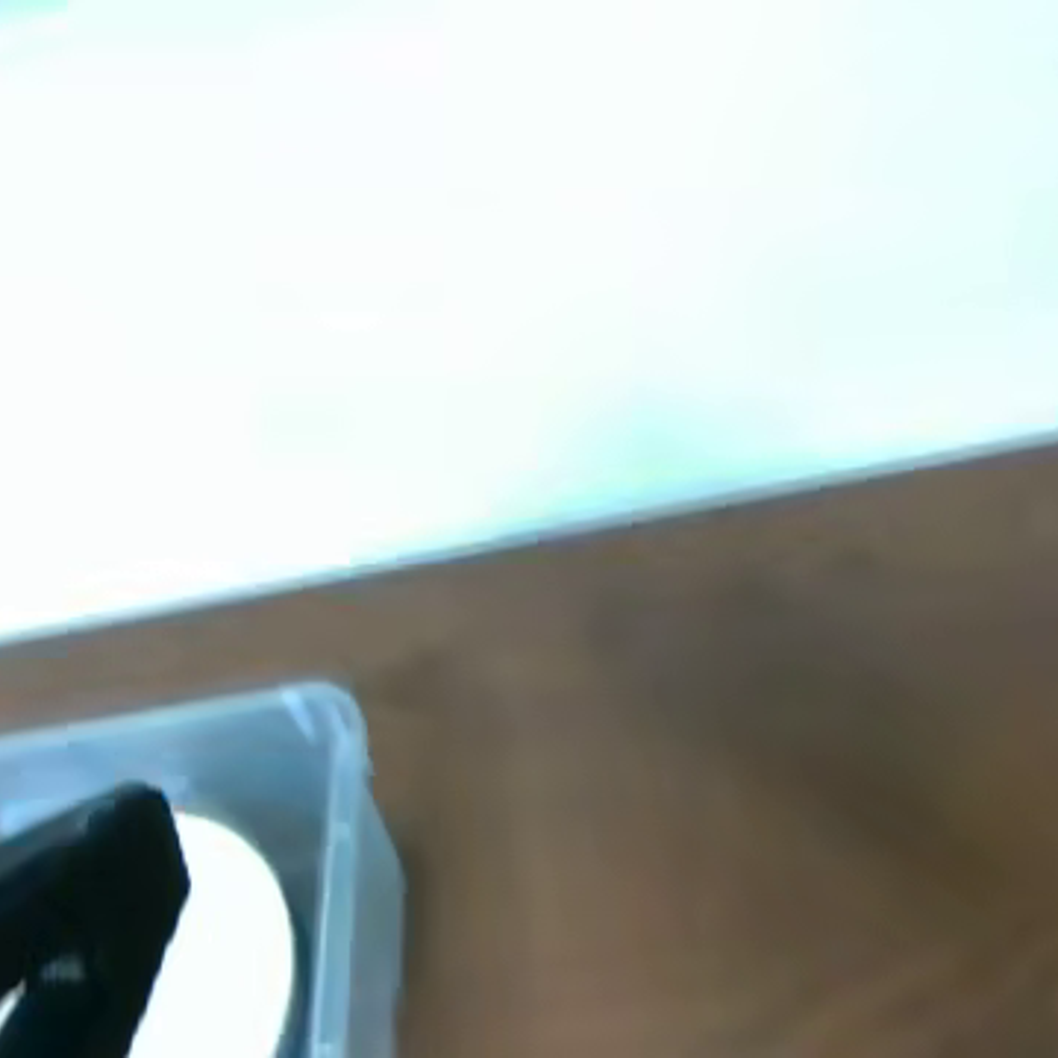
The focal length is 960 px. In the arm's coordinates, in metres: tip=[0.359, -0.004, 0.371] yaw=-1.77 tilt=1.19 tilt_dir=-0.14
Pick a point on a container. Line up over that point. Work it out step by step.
Container: pixel (257, 759)
Spot straight below the gripper: below the picture
Gap right in the picture ≈ -0.216 m
Gap up in the picture ≈ 0.182 m
Picture right, in the arm's axes = (cos(yaw), sin(yaw)) = (cos(-1.77), sin(-1.77)) = (-0.198, -0.980)
Picture up, in the arm's axes = (-sin(yaw), cos(yaw)) = (0.980, -0.198)
Move = gap right * picture right + gap up * picture up = -0.216 * (-0.198, -0.980) + 0.182 * (0.980, -0.198) = (0.221, 0.176) m
New position = tip + move = (0.359, -0.004) + (0.221, 0.176) = (0.580, 0.172) m
Length of the move = sqrt(0.221^2 + 0.176^2) = 0.283 m
Lined up before moving (within 0.02 m)? 0.283 >= 0.02, so no
